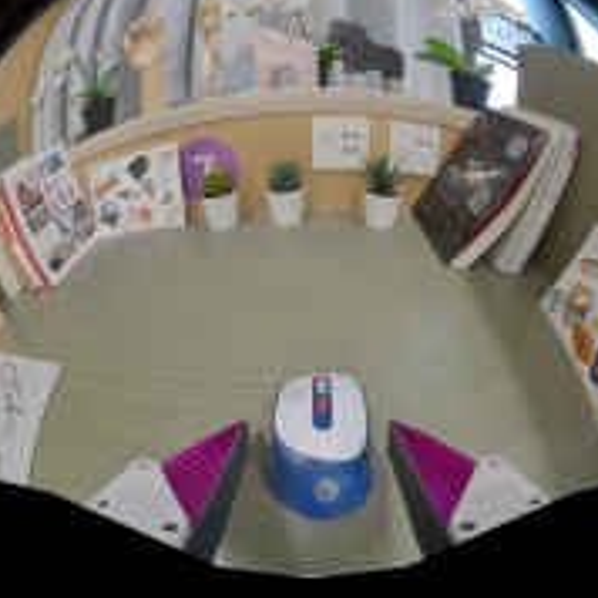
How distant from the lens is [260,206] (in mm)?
481

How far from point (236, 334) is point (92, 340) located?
0.185 metres

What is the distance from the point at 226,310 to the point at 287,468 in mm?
192

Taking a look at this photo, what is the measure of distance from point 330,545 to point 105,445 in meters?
0.198

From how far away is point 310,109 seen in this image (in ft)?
1.229

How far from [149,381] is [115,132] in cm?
43.9

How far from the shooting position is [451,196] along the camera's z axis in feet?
1.226

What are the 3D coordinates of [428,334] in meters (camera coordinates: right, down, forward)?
(0.128, 0.034, 0.270)

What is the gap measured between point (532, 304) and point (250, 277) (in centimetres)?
36.9

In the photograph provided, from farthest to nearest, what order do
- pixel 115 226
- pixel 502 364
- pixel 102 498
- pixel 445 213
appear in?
pixel 115 226 > pixel 445 213 > pixel 502 364 > pixel 102 498

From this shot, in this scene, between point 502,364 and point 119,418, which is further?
point 502,364

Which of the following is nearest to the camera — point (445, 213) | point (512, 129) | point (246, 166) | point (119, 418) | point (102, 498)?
point (102, 498)

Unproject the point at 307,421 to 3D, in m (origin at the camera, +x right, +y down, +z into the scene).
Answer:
(0.005, 0.075, 0.170)

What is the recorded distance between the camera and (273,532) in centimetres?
14.6

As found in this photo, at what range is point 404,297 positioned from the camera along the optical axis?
313mm

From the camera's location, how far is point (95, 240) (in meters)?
0.476

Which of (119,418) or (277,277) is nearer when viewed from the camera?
(119,418)

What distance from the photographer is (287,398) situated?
188 mm

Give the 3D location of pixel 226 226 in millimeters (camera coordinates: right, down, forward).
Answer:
(-115, -115, 448)

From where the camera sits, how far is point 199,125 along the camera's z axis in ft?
1.282

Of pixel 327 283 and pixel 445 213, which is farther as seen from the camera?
pixel 445 213

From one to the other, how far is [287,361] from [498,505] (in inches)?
8.33

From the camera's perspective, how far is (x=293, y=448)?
0.156 meters
